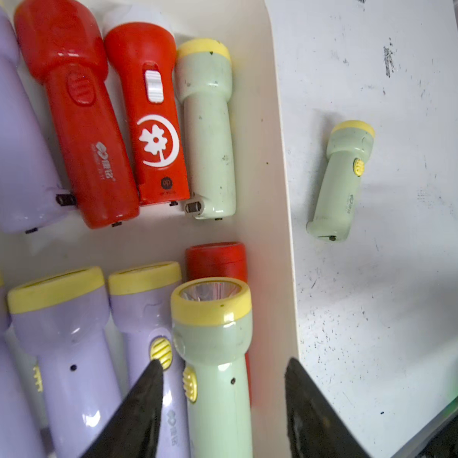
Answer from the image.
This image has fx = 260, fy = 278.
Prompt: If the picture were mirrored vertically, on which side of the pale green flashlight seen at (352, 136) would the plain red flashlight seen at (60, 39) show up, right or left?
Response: left

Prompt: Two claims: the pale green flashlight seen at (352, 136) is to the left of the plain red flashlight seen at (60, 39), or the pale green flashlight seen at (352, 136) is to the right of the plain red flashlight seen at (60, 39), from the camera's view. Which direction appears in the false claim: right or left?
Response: left

